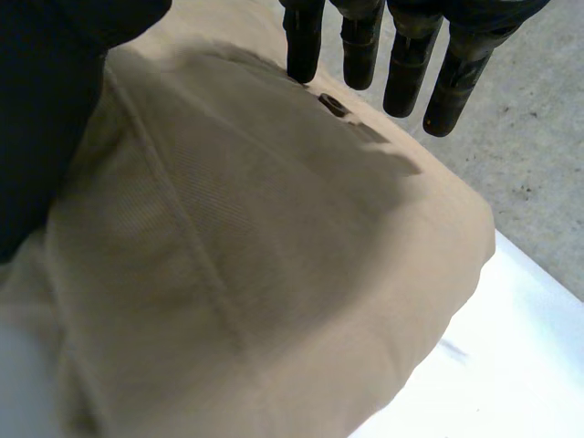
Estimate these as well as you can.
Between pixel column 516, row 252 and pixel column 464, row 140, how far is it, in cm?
Roughly 20.8 centimetres in a straight line.
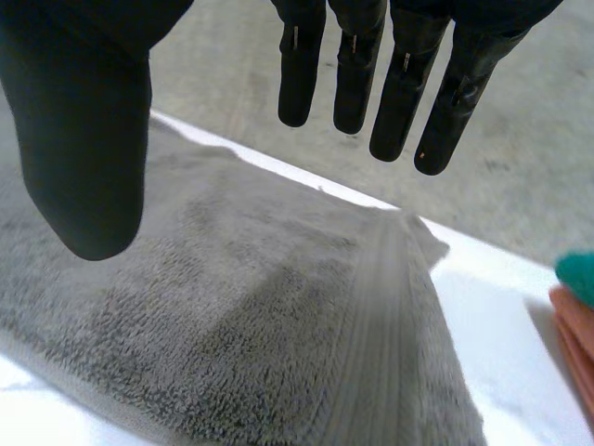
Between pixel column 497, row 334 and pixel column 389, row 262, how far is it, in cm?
Roughly 10.2 centimetres in a straight line.
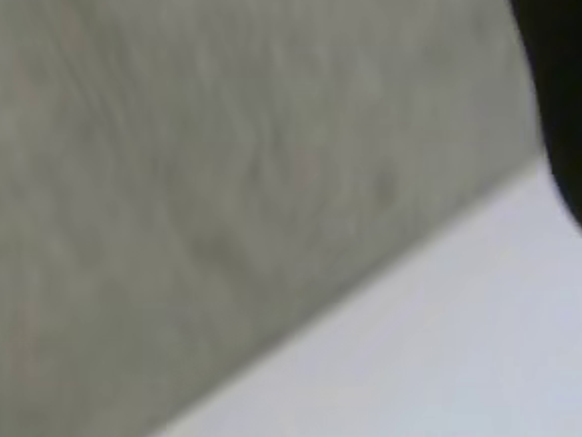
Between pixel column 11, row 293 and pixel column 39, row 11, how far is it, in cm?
Roughly 23.4 centimetres in a straight line.
